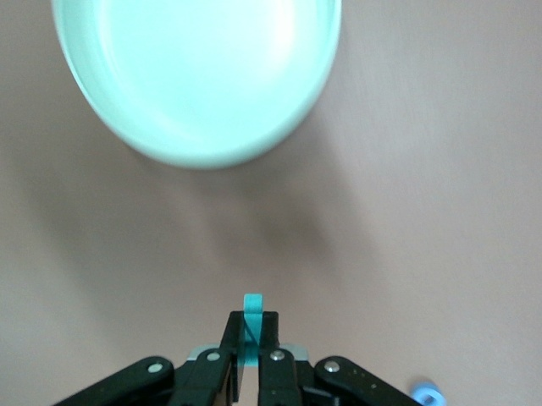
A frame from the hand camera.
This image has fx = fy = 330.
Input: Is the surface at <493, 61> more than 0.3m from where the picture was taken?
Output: no
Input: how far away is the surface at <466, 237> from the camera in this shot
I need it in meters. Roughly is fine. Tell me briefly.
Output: Roughly 0.25m.
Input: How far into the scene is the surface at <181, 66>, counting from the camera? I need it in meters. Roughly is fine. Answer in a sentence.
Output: The camera is 0.24m from the surface at <181, 66>.
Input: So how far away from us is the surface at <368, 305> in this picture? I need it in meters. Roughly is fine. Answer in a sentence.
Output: The camera is 0.27m from the surface at <368, 305>.
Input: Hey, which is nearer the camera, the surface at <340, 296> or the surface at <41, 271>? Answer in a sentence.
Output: The closer one is the surface at <340, 296>.
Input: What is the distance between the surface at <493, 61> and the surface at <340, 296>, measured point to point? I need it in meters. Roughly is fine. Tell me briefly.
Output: Close to 0.20m.
